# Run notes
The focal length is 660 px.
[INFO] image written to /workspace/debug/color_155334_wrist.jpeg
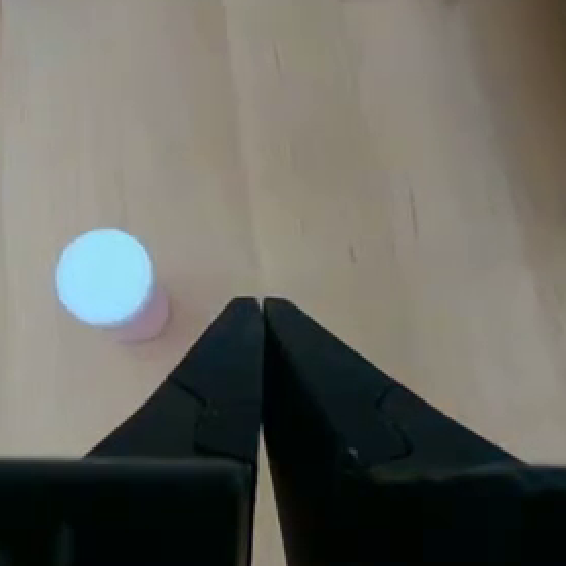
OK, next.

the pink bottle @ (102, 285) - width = 2.8 cm
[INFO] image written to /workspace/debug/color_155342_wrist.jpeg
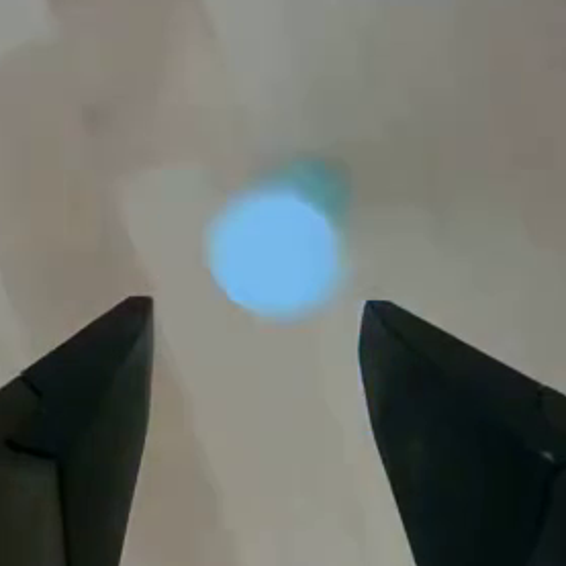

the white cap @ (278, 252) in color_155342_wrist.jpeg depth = 13.3 cm
